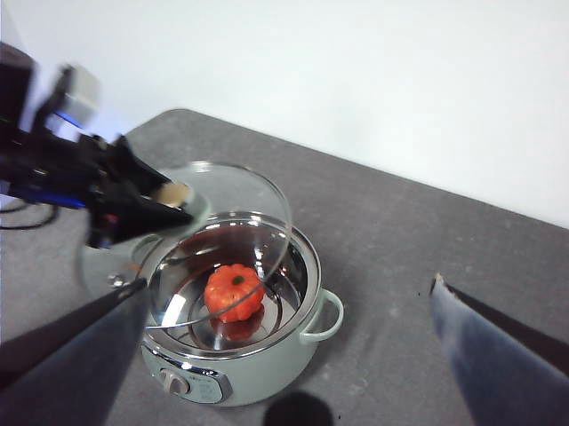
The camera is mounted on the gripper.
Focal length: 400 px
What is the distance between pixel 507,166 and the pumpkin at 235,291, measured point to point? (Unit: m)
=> 0.566 meters
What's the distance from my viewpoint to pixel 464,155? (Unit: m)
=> 0.793 meters
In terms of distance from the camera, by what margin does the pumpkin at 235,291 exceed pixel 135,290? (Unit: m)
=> 0.422 meters
